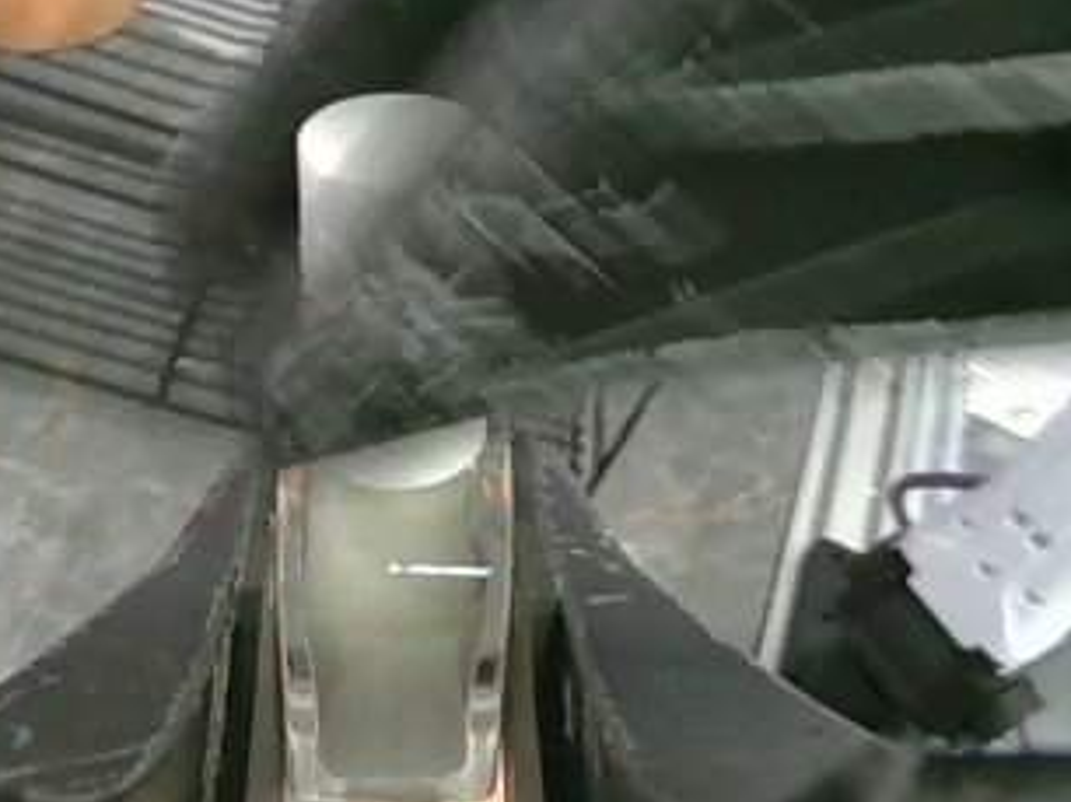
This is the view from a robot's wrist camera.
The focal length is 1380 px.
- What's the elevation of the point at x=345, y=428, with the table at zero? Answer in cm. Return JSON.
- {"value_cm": 46.6}
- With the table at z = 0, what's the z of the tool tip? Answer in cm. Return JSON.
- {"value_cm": 43.7}
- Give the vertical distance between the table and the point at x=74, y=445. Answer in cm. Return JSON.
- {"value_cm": 0.0}
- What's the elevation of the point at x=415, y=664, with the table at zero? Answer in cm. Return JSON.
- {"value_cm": 44.8}
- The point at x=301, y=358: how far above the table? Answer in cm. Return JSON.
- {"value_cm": 46.9}
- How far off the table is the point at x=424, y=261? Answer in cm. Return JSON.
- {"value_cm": 48.4}
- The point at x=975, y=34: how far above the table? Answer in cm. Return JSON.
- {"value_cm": 51.3}
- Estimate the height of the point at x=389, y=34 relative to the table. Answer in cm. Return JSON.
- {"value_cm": 48.4}
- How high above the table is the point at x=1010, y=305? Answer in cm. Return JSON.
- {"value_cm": 49.6}
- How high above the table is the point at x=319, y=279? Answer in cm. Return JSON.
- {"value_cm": 47.5}
